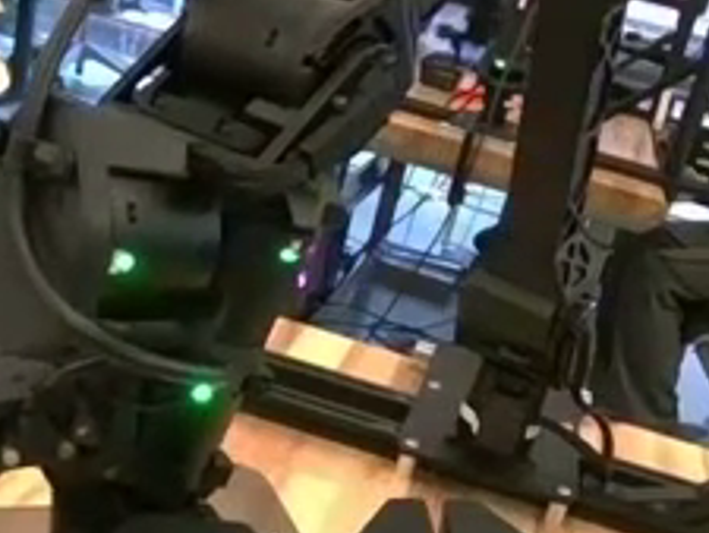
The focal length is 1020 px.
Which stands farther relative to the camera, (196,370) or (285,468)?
(285,468)

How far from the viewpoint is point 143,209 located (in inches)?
12.22

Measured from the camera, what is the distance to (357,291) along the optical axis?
3.044m

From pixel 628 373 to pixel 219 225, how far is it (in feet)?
6.803

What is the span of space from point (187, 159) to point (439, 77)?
78.36 inches

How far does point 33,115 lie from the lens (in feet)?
0.994

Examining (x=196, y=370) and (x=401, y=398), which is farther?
(x=401, y=398)

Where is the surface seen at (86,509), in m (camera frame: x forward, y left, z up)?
(0.361, 0.097, -0.088)

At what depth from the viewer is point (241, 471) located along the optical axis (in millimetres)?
498

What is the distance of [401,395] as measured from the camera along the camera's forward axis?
0.781m

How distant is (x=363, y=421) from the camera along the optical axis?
730 millimetres

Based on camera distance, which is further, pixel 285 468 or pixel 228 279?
pixel 285 468

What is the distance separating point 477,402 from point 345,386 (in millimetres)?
112

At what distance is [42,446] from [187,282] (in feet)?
0.253

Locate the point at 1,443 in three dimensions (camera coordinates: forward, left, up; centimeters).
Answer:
(33.8, 11.9, -5.9)

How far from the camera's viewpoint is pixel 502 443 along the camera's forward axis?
2.295 ft

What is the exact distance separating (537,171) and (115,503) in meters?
0.352

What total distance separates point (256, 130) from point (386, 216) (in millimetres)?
2771

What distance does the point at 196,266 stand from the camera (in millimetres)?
330

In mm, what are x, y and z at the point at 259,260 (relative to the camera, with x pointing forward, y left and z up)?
(357, 33, 2)

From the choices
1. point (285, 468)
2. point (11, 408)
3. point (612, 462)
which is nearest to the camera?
point (11, 408)

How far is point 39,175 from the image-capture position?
302mm

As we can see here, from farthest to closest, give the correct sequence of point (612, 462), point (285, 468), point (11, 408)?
point (612, 462)
point (285, 468)
point (11, 408)
